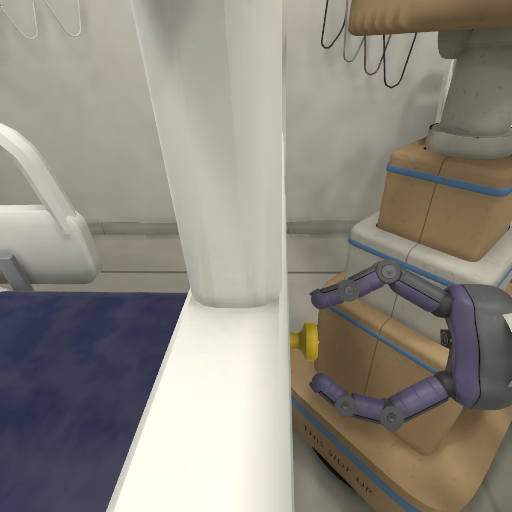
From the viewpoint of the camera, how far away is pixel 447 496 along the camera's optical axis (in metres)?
0.613

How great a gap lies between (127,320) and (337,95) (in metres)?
1.446

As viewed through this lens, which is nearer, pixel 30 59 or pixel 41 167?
pixel 41 167

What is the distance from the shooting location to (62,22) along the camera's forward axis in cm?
138.4

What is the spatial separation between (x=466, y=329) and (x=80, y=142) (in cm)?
193.3

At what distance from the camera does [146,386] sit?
1.163 feet

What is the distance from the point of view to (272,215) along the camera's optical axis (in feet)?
0.320

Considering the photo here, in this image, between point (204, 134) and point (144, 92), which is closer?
point (204, 134)

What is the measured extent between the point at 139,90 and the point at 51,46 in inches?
16.38

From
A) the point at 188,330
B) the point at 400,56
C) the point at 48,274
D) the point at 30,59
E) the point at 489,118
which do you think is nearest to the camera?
the point at 188,330

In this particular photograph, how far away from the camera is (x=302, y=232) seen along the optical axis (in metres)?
1.881

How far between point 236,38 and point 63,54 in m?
1.869

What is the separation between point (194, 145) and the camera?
0.083 metres

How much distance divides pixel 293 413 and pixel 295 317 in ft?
1.550

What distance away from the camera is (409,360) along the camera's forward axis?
0.590 m

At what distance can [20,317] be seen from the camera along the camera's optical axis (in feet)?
1.505

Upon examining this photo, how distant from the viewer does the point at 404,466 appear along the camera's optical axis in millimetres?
660

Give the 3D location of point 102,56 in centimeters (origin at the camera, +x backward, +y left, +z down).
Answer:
(-144.6, 71.0, -92.3)

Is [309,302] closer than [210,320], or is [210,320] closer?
[210,320]

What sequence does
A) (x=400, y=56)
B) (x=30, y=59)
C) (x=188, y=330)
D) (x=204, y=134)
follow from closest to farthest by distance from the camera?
(x=204, y=134) → (x=188, y=330) → (x=400, y=56) → (x=30, y=59)

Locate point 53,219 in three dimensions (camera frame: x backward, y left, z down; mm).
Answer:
(-500, 324, -58)

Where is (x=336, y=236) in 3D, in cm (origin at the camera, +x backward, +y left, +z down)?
(-184.0, -47.4, -11.5)

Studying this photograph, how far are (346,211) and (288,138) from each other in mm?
533
